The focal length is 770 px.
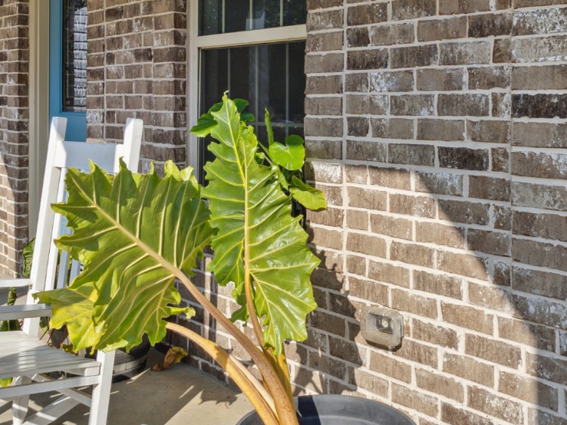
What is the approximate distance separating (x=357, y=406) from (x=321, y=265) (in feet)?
1.83

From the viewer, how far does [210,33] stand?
3338 mm

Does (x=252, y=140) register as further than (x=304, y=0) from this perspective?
No

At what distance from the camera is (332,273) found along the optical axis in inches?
104

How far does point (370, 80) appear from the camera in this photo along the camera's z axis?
7.89 feet

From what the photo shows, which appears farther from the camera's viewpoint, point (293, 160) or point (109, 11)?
point (109, 11)

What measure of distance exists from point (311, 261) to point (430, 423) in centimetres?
71

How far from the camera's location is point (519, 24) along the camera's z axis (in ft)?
6.38

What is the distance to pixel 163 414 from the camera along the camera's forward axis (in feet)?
9.76

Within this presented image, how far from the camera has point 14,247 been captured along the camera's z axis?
4871mm

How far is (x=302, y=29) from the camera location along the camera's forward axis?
282 cm

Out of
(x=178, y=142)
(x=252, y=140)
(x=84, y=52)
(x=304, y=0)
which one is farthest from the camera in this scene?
(x=84, y=52)

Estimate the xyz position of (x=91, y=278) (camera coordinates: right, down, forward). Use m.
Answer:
(-0.45, 0.14, 1.89)

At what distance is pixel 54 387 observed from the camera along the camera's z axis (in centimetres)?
245

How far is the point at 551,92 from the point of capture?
191 centimetres

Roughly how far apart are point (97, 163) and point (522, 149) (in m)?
1.57

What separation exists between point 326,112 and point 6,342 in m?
1.30

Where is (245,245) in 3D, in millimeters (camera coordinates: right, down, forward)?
(-96, 74, 2019)

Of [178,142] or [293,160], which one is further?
[178,142]

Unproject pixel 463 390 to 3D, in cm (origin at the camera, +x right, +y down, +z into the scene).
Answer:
(51, 49, 225)

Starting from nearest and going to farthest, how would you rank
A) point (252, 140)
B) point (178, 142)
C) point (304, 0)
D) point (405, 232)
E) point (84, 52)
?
point (252, 140) → point (405, 232) → point (304, 0) → point (178, 142) → point (84, 52)

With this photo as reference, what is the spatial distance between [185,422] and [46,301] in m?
1.02

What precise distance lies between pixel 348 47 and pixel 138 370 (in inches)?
67.5
